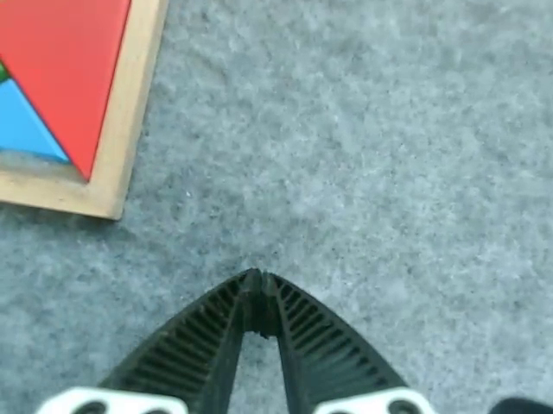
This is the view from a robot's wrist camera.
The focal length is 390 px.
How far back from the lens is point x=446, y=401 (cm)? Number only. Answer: 13.3
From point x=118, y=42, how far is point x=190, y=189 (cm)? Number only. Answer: 5.5
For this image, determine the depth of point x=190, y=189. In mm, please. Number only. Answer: 135
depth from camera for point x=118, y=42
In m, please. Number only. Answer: 0.132
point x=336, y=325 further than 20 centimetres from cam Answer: No
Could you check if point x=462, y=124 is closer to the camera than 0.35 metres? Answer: Yes
